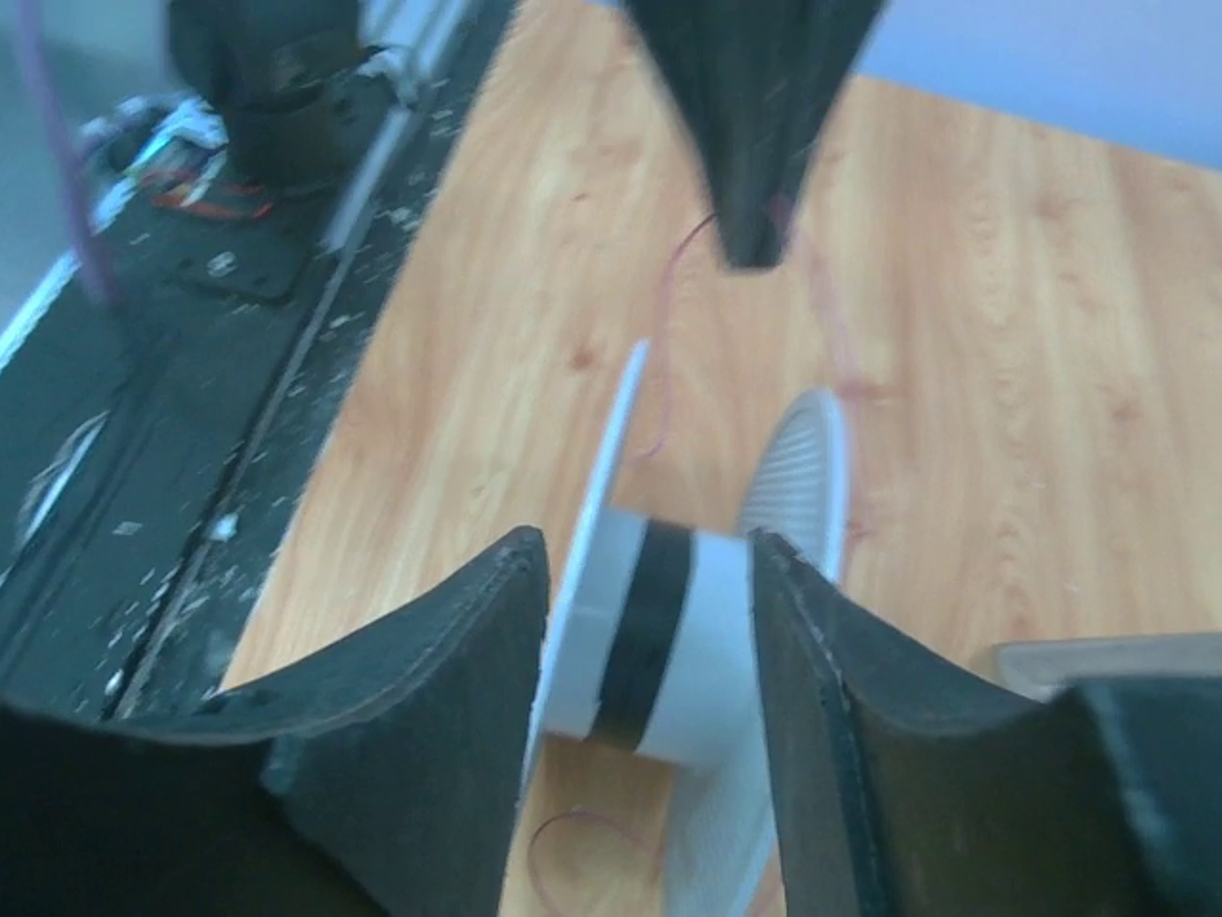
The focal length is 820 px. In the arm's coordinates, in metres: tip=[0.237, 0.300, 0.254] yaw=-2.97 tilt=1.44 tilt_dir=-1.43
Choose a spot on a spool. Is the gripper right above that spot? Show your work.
Spool: pixel (646, 688)
Spot straight below the gripper: (569, 730)
Error right in the image ≈ 0.022 m
Error up in the image ≈ 0.010 m
Image right, in the arm's axes = (cos(yaw), sin(yaw)) = (cos(-2.97), sin(-2.97)) = (-0.985, -0.171)
Image up, in the arm's axes = (-sin(yaw), cos(yaw)) = (0.171, -0.985)
Move = error right × image right + error up × image up = 0.022 × (-0.985, -0.171) + 0.010 × (0.171, -0.985) = (-0.020, -0.014) m
Goal = tip + move = (0.237, 0.300) + (-0.020, -0.014) = (0.217, 0.286) m
Length of the move = √((-0.020)² + (-0.014)²) = 0.024 m
Lined up (within 0.02 m)? 0.024 ≥ 0.02, so no
